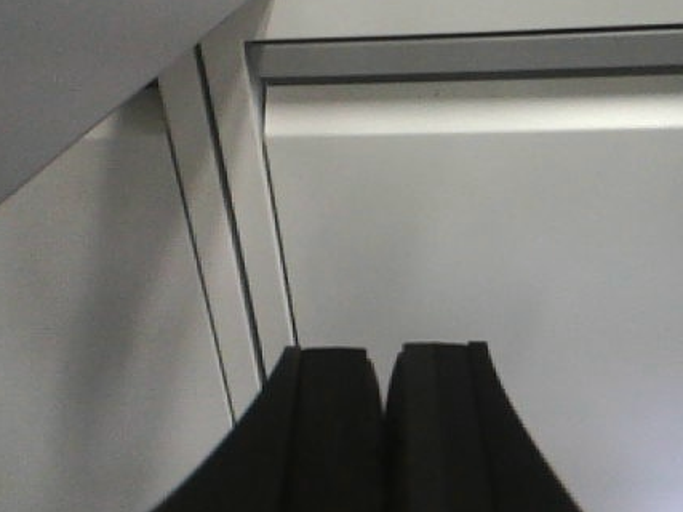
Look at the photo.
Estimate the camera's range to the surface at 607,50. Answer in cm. 30.9 centimeters
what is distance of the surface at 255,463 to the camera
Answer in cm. 8.5 centimeters
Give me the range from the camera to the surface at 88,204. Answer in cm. 39.0 centimeters
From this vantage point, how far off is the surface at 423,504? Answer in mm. 82 millimeters
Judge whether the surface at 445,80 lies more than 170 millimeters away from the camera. yes
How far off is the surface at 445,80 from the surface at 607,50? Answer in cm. 6.9 centimeters
